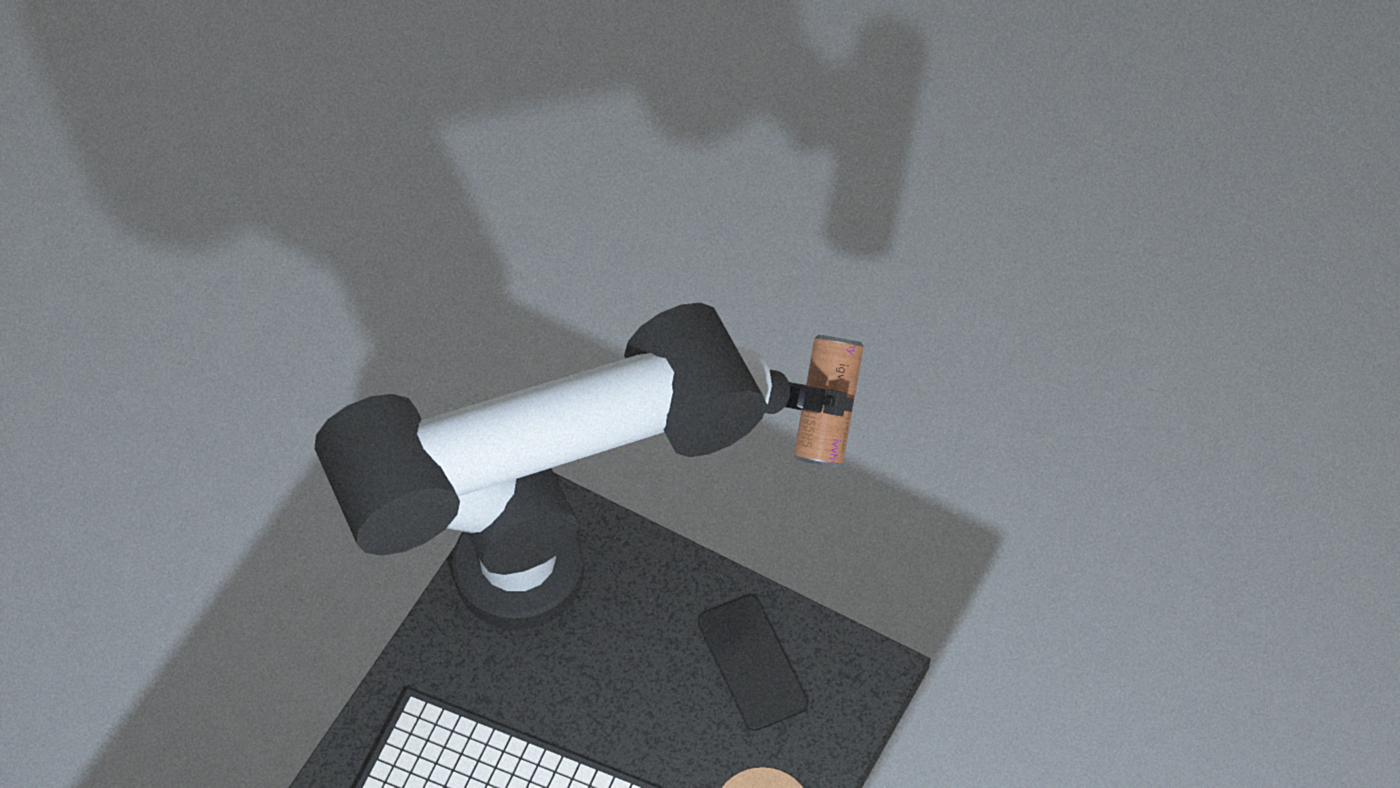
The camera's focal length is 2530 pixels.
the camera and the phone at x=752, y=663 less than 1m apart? nope
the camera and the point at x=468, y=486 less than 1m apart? nope
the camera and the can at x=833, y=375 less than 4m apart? yep
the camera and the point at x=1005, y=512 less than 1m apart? nope
